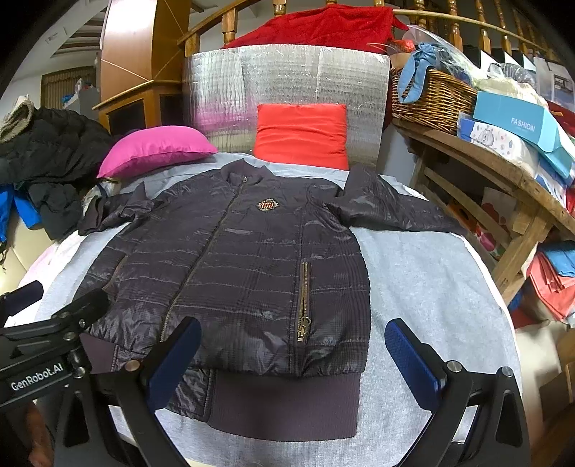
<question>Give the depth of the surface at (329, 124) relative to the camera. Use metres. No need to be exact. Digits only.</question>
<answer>0.89</answer>
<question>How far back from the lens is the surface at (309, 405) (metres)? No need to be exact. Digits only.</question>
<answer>0.18</answer>
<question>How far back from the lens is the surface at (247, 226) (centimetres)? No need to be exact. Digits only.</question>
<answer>41</answer>
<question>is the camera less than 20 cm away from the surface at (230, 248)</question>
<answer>No</answer>
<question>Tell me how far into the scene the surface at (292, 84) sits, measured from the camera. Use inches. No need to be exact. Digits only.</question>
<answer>34</answer>
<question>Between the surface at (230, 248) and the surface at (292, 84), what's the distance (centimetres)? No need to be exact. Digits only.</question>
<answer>96</answer>
